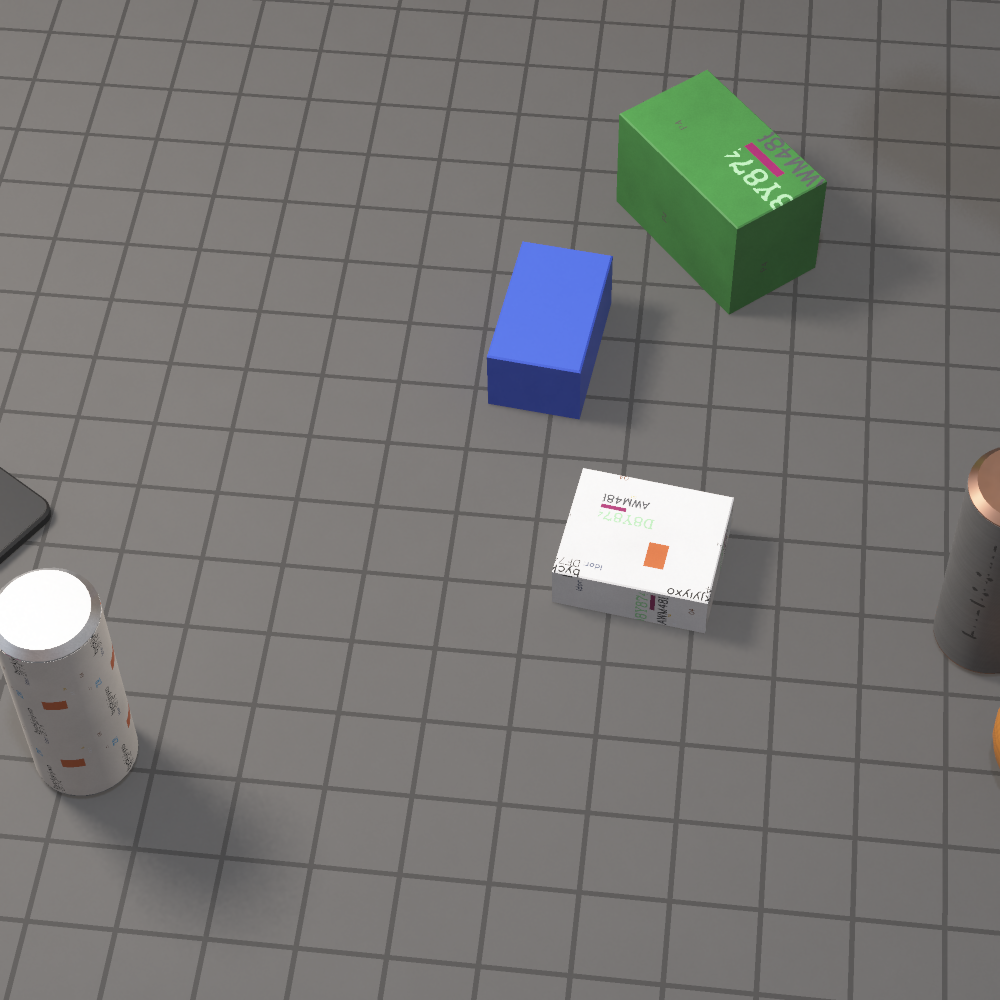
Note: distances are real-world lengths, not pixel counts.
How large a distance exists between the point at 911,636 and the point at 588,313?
0.26 metres

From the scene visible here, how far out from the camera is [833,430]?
132.4cm

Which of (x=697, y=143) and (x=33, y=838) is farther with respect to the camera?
(x=697, y=143)

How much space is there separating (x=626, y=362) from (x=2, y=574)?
372 millimetres

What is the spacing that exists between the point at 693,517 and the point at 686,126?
0.827ft

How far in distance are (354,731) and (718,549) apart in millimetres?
214

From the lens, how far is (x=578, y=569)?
1.23 metres

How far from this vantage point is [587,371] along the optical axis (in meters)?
1.33

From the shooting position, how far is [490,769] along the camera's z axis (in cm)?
119.8

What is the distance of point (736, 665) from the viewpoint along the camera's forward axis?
4.044 ft

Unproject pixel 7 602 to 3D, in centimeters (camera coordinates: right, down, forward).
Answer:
(-23.1, 4.8, 110.1)

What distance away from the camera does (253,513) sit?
1.30 metres

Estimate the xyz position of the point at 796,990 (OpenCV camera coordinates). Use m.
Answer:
(0.142, 0.234, 1.123)

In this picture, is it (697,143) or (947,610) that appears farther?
(697,143)

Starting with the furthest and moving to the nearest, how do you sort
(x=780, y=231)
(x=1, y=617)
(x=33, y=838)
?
1. (x=780, y=231)
2. (x=33, y=838)
3. (x=1, y=617)

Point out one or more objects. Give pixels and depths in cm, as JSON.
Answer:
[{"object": "block", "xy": [549, 330], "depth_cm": 131.5}]

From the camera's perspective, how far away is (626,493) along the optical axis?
1263 millimetres

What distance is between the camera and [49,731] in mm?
1137
